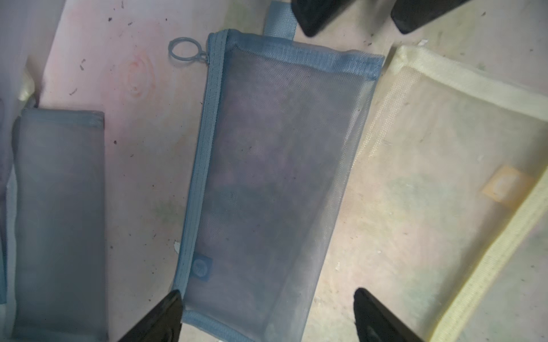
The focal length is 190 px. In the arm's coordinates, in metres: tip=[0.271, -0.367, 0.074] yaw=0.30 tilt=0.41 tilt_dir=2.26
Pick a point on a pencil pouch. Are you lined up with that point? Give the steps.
Pencil pouch: at (276, 177)
Where the gripper would land: (281, 240)
Gap right in the picture ≈ -0.004 m
Gap up in the picture ≈ 0.046 m
Picture right, in the arm's axes = (cos(yaw), sin(yaw)) = (cos(0.30), sin(0.30)) = (0.955, 0.296)
Picture up, in the arm's axes = (-sin(yaw), cos(yaw)) = (-0.296, 0.955)
Move = gap right × picture right + gap up × picture up = -0.004 × (0.955, 0.296) + 0.046 × (-0.296, 0.955) = (-0.017, 0.043) m
New position = tip + move = (0.271, -0.367) + (-0.017, 0.043) = (0.254, -0.324) m
Length of the move = √((-0.017)² + 0.043²) = 0.046 m
Lined up (within 0.02 m)? 0.046 ≥ 0.02, so no
